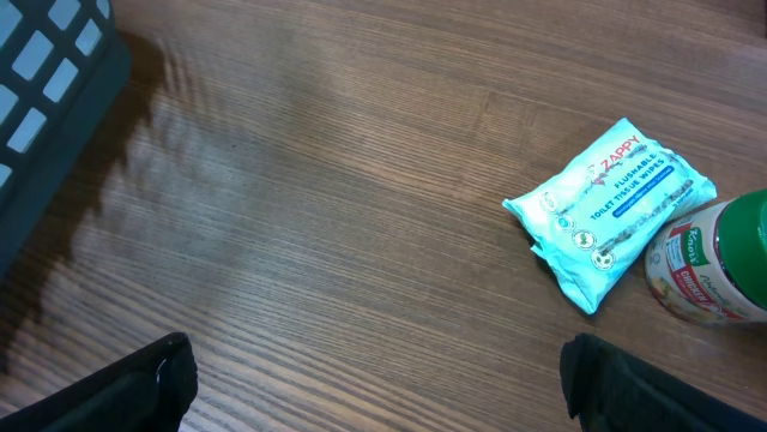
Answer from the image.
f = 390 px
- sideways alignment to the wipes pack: 13.2 centimetres right
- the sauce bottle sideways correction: 17.3 centimetres right
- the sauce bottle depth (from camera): 20.5 centimetres
